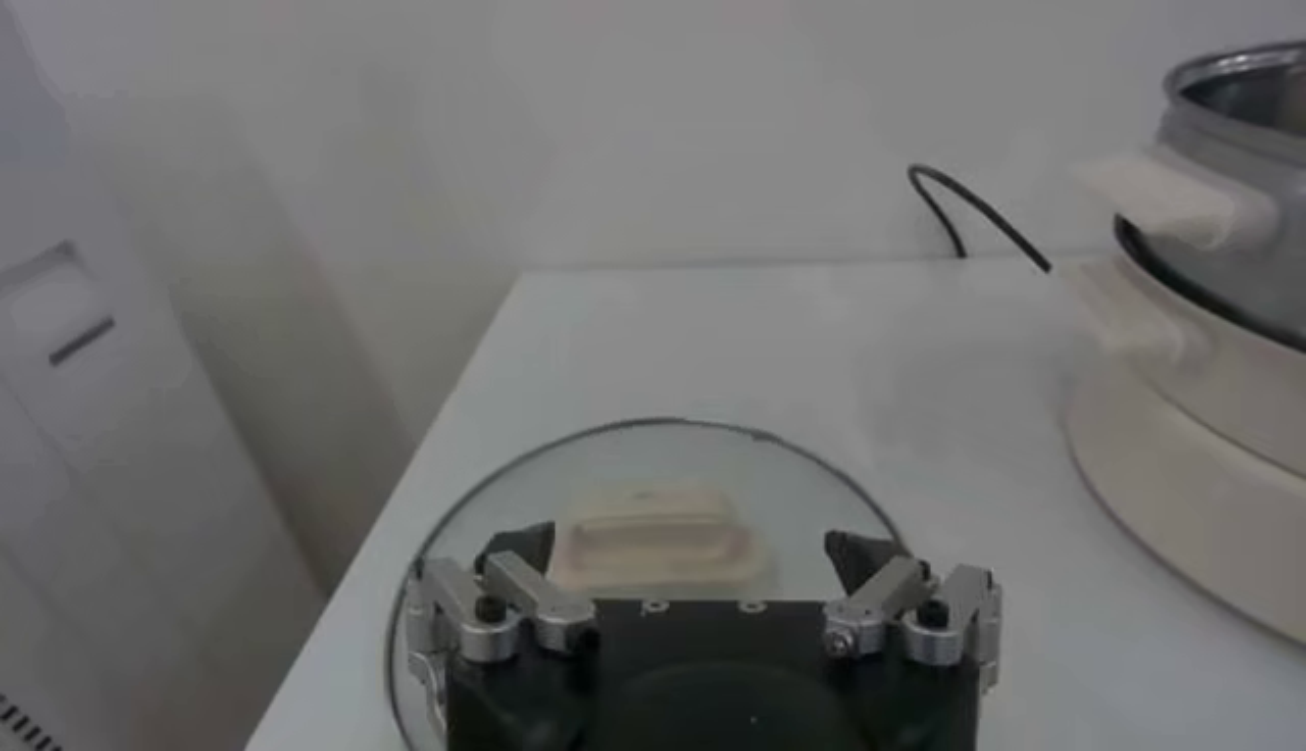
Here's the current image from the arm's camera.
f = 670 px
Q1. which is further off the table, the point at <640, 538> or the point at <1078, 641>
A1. the point at <640, 538>

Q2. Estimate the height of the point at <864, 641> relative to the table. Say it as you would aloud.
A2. eight inches

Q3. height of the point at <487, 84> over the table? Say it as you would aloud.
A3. seven inches

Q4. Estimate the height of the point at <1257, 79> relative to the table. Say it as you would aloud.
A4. eight inches

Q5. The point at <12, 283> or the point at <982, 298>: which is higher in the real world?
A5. the point at <12, 283>

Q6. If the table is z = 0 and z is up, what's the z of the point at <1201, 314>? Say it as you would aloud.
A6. six inches

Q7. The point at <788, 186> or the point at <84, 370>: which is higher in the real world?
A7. the point at <788, 186>

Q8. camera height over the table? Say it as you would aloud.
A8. twelve inches

